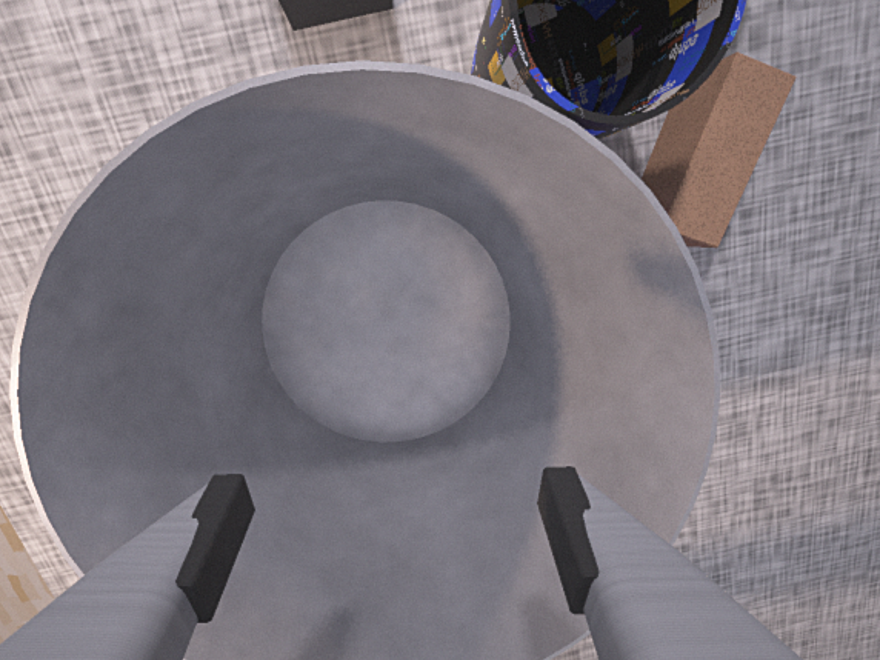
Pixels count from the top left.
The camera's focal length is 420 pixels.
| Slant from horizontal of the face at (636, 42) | 86° |
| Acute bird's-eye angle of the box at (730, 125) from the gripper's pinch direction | 72° |
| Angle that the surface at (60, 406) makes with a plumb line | 2° |
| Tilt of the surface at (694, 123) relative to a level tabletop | 90° |
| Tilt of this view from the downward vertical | 15° |
